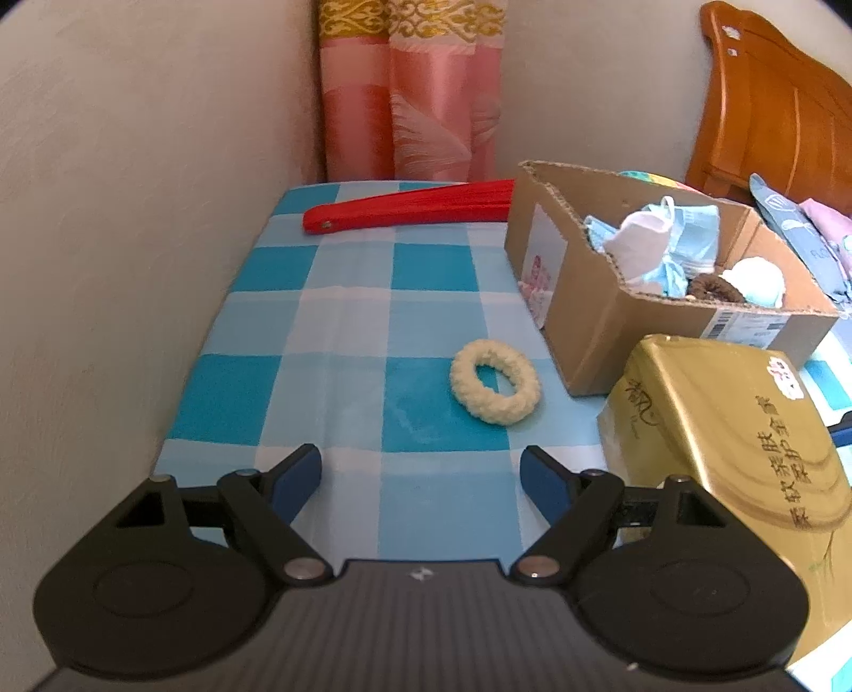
In the frame, the cardboard box at (590,320) relative to the gold plastic tissue pack is on the left.
toward the cream scrunchie, the camera-relative depth direction for the gold plastic tissue pack: farther
Compared with the gold plastic tissue pack, the cream scrunchie sits to the left in the photo.
the cardboard box at (590,320) is the destination; in depth from the camera, the gold plastic tissue pack goes farther
